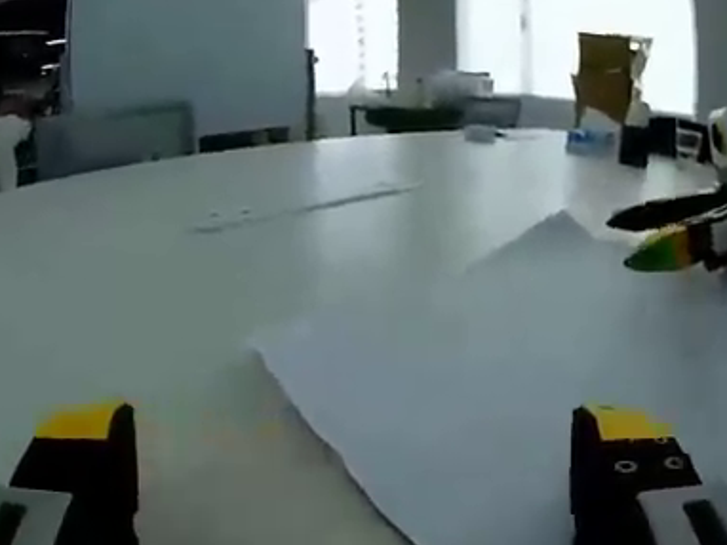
From the viewpoint of this shot, is point 518,467 under 25 centimeters away?
A) Yes B) No
-> A
Tell me the distance between the camera and point 334,33.
A) 1607.8 centimeters B) 170.4 centimeters C) 760.9 centimeters D) 360.1 centimeters
-> D
Using depth, how far is point 88,319 from point 676,254?
A) 109.7 centimeters B) 64.2 centimeters C) 37.6 centimeters D) 187.4 centimeters
-> C
Assess if point 539,423 is at a larger distance from the camera than point 137,12.
A) No B) Yes
-> A
